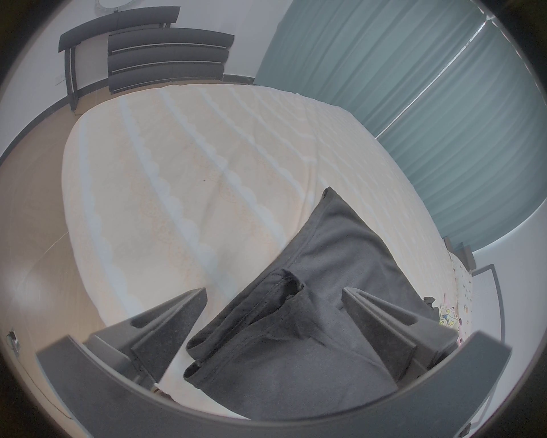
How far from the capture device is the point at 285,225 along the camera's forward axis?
0.173m

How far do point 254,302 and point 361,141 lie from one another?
770mm

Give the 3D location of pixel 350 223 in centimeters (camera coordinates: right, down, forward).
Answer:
(12.1, 0.7, 21.5)

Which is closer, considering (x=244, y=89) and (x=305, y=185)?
(x=305, y=185)

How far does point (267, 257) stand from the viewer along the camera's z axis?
146 mm

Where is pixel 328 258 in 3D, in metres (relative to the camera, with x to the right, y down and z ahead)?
(0.067, 0.047, 0.168)

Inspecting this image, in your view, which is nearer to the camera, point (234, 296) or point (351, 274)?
point (234, 296)

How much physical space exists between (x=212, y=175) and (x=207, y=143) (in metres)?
0.060

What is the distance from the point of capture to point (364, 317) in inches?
2.45

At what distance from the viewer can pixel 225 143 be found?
19.5 centimetres

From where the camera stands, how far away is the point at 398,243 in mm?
299

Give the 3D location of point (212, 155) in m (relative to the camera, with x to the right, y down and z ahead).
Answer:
(-0.078, -0.082, 0.174)

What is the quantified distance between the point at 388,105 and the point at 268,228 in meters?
1.614

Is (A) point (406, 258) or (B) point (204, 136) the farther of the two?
(A) point (406, 258)

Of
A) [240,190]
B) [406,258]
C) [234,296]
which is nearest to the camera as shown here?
[234,296]

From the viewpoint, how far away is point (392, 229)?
30.9cm

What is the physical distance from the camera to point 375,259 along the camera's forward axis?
0.212 meters

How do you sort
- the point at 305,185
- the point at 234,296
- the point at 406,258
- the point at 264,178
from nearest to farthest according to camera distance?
the point at 234,296 < the point at 264,178 < the point at 305,185 < the point at 406,258

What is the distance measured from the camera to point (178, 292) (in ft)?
0.325

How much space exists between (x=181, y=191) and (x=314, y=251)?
158 millimetres

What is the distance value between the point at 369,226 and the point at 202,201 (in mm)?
289

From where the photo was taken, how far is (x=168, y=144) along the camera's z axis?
152 mm

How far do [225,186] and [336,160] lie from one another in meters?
0.283
